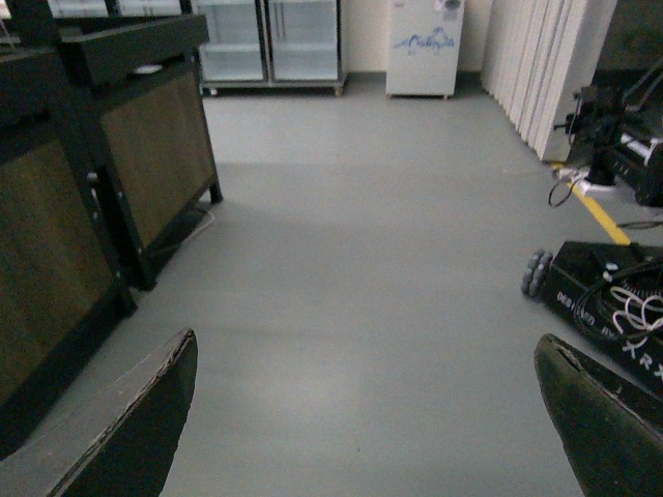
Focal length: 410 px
A straight line from the spot at [4, 242] to the dark wooden counter at [92, 175] would be 12 in long.
From where the picture was taken, the dark wooden counter at [92, 175] is about 42 in away.
The depth of the spot at [4, 242] is 33 in.
Ranking the spot at [18, 194] and the spot at [572, 441] by depth, the farther comes out as the spot at [18, 194].
